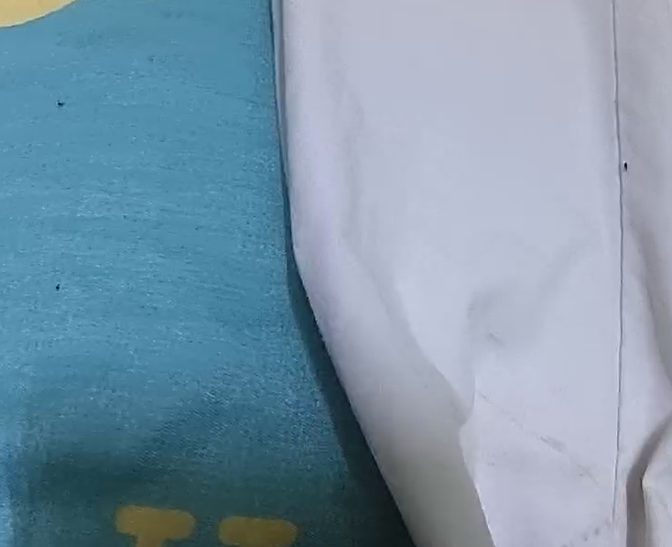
<question>Of the two, point (667, 97) and point (549, 365), which is closest to the camera? Answer in JSON.</question>
<answer>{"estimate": "point (549, 365)"}</answer>
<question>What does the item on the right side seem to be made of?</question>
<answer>It seems to be made of a smooth woven fabric.</answer>
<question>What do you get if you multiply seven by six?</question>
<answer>Forty-two</answer>
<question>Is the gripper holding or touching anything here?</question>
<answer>No gripper can be seen in the photo, so I can't tell whether it is holding or touching anything.</answer>
<question>How far from the camera would you say the white shirt at (554, 157) is? (in inches) Answer in JSON.</question>
<answer>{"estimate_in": 7.4}</answer>
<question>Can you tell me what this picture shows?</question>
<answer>A whitish piece of cloth with a seam and some creases lies on a teal fabric that has a few yellow shapes on it.</answer>
